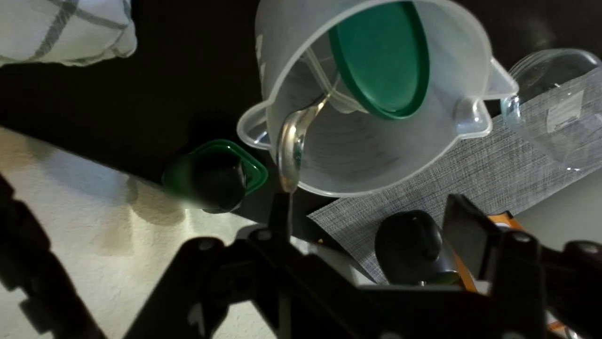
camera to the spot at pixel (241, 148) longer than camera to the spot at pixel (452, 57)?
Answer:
yes
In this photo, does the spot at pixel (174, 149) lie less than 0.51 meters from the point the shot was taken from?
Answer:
yes
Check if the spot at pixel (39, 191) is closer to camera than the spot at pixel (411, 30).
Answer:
no
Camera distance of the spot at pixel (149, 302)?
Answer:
0.087 meters
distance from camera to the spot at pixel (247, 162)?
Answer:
0.352 meters
